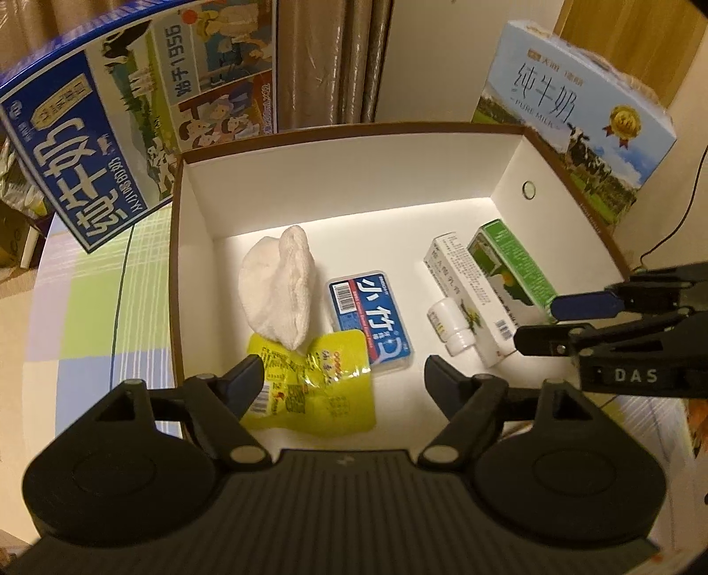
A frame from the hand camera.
A gripper closing on the small white bottle needs an opening of about 0.028 meters.
In the real scene, the small white bottle at (446, 316) and the white carton at (451, 264) are separated by 0.047 meters, point to point.
